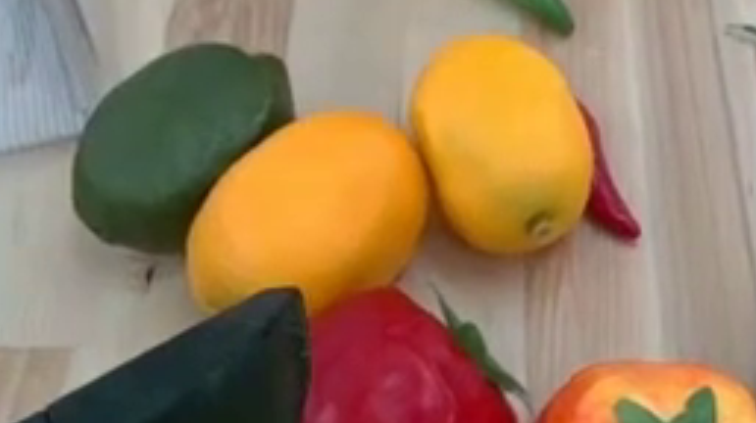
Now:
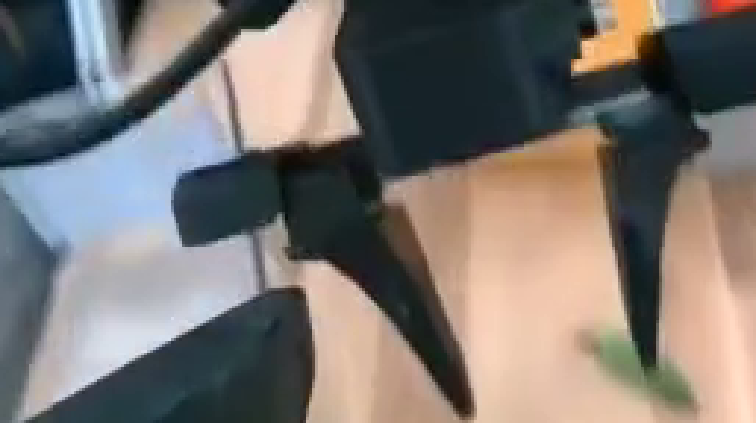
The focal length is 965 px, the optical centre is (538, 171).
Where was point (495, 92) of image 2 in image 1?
out of view
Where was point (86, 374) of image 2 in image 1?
out of view
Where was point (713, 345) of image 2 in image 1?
out of view
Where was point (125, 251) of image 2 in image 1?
out of view
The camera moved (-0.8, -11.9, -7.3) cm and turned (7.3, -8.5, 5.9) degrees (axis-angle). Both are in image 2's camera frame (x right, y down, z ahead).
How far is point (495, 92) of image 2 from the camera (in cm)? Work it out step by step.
Same point in image 1: out of view, so can't triangulate
Depth by eye ≈ 22.1 cm
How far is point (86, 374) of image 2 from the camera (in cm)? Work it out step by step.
Same point in image 1: out of view, so can't triangulate
Depth by eye ≈ 49.4 cm
